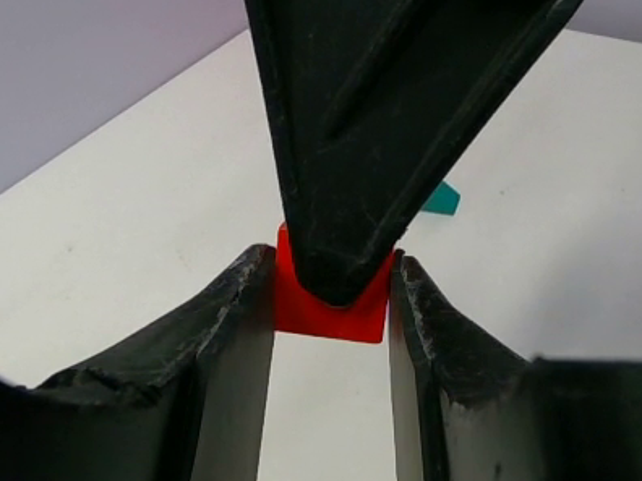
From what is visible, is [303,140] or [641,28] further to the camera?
[641,28]

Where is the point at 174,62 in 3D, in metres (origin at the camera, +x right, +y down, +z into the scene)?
(-0.177, -0.217, 0.769)

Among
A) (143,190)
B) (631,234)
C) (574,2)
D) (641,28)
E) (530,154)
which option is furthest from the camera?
(641,28)

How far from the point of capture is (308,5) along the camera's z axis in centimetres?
11.9

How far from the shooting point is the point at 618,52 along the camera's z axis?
64.9 centimetres

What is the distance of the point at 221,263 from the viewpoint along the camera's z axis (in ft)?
1.770

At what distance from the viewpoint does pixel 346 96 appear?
0.122 meters

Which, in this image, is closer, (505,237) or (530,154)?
(505,237)

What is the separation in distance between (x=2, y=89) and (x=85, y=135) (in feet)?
0.346

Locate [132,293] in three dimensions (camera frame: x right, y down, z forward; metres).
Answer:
(-0.154, 0.043, 0.534)

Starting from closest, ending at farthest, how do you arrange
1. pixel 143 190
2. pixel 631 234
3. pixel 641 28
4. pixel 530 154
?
pixel 631 234, pixel 530 154, pixel 143 190, pixel 641 28

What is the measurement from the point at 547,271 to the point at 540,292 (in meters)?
0.021

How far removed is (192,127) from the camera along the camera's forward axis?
69.8 cm

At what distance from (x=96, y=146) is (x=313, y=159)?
0.634 m

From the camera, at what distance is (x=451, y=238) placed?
0.509 meters

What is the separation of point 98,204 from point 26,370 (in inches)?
7.33

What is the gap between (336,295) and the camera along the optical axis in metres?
0.115

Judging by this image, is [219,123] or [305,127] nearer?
[305,127]

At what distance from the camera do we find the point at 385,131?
0.124 metres

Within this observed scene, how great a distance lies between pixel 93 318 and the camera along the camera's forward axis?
52.2cm

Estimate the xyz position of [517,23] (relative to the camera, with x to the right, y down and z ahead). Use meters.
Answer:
(0.036, -0.040, 0.112)

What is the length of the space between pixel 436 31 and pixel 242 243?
1.465 feet
